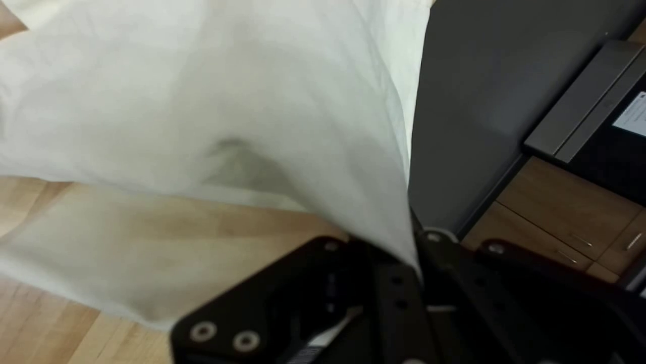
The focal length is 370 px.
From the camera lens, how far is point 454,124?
1749 mm

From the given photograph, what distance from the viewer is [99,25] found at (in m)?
0.200

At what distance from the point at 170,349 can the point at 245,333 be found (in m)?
0.016

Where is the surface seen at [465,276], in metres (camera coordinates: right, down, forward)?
(0.038, 0.025, 0.098)

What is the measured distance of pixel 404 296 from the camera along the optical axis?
90 millimetres

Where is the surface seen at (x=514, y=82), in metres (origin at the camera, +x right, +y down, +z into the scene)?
(0.946, -0.494, 1.831)

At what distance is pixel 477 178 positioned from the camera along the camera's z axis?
80.75 inches

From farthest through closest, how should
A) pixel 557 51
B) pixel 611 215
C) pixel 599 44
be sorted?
pixel 599 44 → pixel 557 51 → pixel 611 215

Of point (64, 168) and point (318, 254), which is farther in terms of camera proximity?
point (64, 168)

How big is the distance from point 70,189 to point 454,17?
5.009 feet

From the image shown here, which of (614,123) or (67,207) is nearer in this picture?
(67,207)

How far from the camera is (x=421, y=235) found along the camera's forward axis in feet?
0.422

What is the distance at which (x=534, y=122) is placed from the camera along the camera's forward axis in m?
2.080

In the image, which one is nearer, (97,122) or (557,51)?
(97,122)

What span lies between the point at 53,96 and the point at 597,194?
2218 mm

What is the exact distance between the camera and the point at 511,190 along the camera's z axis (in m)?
2.109

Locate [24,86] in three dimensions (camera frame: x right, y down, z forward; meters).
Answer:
(-0.157, -0.050, 0.194)

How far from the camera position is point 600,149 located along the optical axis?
185.0 centimetres

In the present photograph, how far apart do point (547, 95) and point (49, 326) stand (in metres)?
2.331

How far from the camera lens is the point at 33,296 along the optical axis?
0.265 m

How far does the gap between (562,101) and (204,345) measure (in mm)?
2448

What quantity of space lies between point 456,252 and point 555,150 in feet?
7.291

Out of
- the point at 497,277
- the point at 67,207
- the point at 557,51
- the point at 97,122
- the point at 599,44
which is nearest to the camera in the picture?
the point at 497,277
